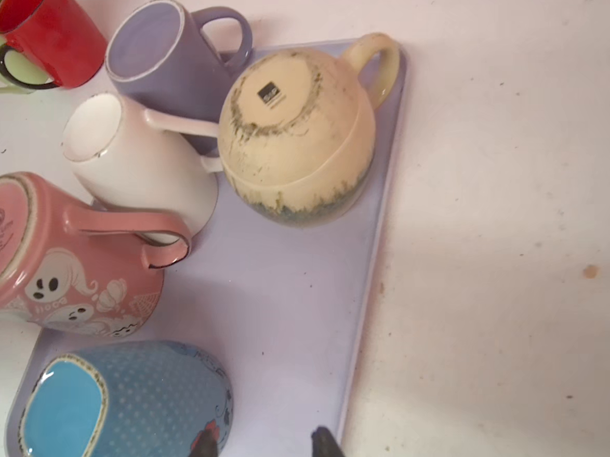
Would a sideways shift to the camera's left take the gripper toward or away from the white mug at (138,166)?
Toward.
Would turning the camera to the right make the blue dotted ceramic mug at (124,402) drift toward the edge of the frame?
Yes.
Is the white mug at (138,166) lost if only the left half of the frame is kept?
No.
